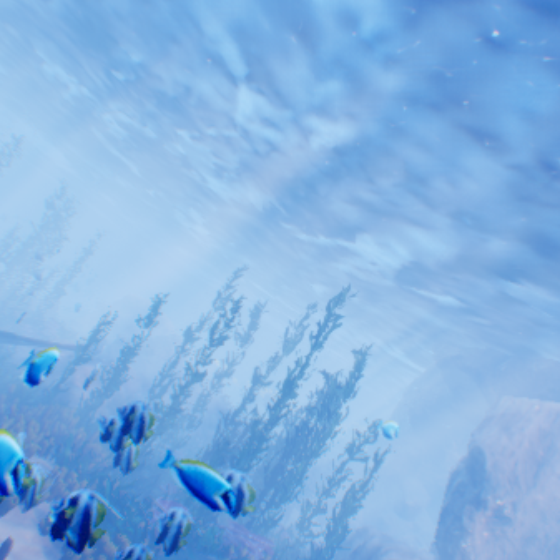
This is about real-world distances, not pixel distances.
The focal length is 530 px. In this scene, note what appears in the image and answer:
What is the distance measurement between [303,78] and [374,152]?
296cm

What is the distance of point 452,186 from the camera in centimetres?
1511

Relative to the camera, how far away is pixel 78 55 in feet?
84.4

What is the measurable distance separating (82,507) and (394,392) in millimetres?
60345

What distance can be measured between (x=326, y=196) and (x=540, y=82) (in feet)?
39.7

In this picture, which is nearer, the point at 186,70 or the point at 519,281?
the point at 519,281

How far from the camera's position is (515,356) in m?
23.9

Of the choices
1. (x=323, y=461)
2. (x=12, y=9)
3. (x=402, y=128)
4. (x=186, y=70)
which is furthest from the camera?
(x=323, y=461)

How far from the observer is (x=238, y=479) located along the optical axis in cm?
694

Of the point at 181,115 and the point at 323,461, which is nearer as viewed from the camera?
the point at 181,115

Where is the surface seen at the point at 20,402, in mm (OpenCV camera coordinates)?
(-7536, 3676, 16061)

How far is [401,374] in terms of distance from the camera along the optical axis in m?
47.8

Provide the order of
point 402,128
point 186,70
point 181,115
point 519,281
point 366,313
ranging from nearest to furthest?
point 402,128, point 519,281, point 186,70, point 181,115, point 366,313

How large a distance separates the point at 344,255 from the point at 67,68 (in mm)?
16936

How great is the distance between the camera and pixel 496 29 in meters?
9.72

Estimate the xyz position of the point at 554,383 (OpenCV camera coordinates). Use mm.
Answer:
(11247, 4222, 20619)

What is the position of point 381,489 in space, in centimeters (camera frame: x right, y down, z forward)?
(665, 1353, 3293)

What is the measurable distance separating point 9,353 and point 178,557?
571 inches

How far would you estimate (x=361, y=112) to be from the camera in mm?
14845

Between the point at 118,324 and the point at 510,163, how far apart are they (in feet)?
122

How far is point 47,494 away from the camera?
11.2 metres

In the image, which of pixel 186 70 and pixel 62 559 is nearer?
pixel 62 559

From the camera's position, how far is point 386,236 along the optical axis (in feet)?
70.3
